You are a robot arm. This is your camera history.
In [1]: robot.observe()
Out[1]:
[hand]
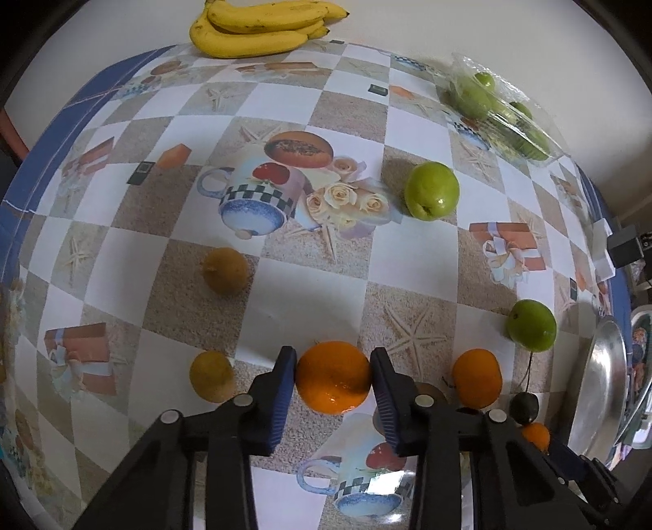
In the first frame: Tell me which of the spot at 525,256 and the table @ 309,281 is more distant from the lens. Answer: the spot at 525,256
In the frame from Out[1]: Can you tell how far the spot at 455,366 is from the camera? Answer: around 0.131 m
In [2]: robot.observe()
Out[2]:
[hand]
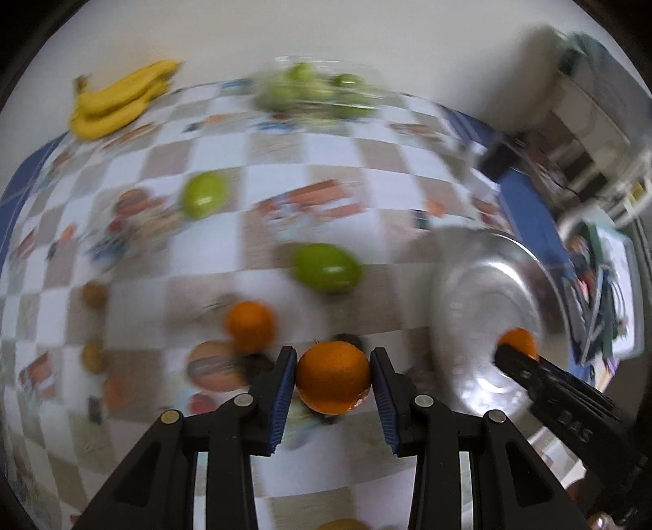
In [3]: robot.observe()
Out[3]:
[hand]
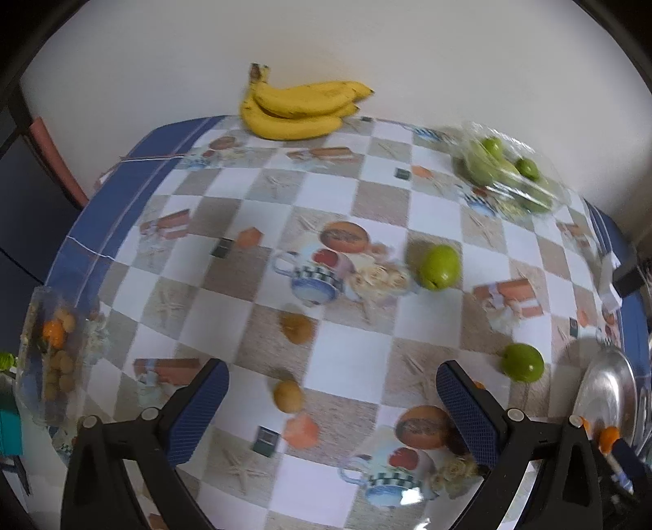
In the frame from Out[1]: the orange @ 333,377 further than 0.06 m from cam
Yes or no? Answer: yes
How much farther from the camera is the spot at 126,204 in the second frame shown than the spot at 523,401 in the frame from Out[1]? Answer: 0.064 m
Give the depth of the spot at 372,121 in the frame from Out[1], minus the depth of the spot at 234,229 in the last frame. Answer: -0.081 m
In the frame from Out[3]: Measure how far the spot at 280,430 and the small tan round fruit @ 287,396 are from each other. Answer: around 0.038 m
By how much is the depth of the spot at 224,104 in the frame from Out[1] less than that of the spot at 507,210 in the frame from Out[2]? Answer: 0.133 m
